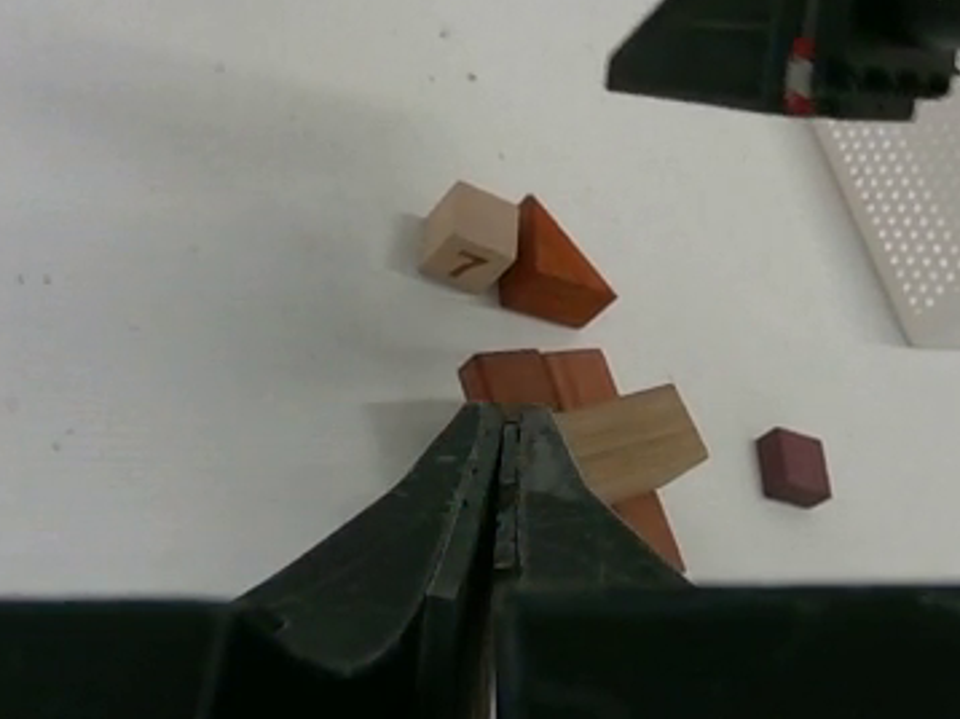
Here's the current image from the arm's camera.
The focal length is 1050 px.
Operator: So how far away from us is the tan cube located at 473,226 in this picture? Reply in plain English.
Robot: The tan cube located at 473,226 has a depth from the camera of 40.9 centimetres.
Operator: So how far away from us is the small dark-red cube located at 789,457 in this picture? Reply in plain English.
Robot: The small dark-red cube located at 789,457 has a depth from the camera of 46.9 centimetres.
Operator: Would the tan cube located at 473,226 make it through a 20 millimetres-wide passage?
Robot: Nope.
